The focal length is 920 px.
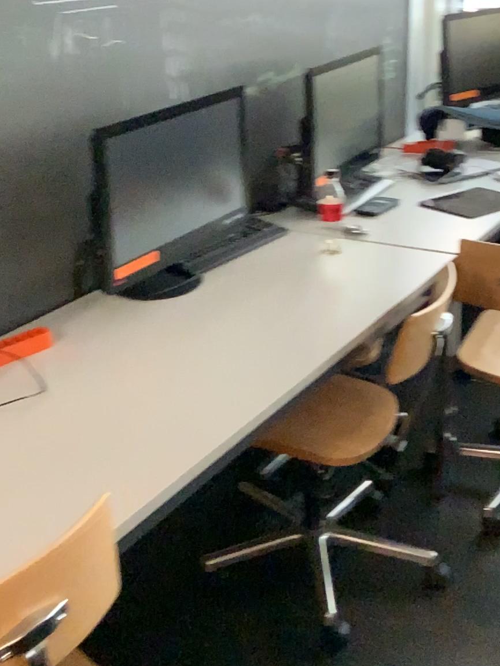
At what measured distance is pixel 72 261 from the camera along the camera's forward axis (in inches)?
90.0

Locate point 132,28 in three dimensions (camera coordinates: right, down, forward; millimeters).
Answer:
(-298, -780, 2285)

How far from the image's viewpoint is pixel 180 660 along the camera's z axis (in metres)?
2.17

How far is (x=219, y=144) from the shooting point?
2.32 metres

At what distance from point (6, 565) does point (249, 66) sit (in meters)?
1.85

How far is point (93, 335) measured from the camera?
209 cm

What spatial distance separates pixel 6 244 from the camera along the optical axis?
208 centimetres

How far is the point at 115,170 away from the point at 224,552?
3.47 feet

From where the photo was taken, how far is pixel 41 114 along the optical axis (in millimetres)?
2077

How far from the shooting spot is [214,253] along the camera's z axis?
252 cm

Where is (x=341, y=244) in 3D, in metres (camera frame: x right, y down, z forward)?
(0.26, -0.25, 2.62)

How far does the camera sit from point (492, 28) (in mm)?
4005

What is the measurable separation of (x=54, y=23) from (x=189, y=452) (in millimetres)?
1076

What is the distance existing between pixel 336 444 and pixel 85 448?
77cm

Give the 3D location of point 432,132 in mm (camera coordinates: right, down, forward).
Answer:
(686, -757, 3468)

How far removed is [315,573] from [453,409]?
672mm

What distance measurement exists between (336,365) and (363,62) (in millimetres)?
1080

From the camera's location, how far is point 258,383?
1852 mm
